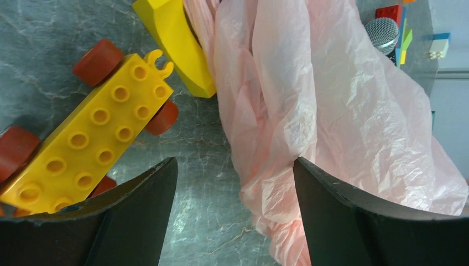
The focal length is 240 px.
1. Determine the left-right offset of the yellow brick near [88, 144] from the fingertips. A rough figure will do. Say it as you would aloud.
three inches to the left
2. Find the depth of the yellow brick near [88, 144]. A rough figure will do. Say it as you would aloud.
five inches
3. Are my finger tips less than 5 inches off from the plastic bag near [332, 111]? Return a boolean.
true
